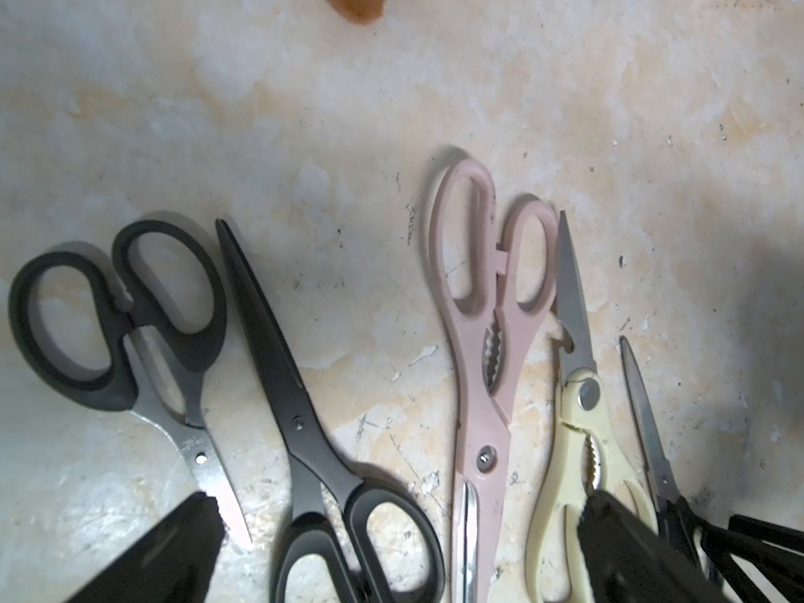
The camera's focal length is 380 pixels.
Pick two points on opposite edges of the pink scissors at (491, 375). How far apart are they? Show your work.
Physical size ~ 17.6 cm
Opposite edges: (488, 590), (494, 185)
Size in the image = sqrt((494 - 488)**2 + (590 - 185)**2) = 405 px
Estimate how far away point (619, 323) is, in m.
0.214
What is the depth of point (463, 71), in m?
0.178
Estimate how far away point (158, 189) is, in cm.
13.3
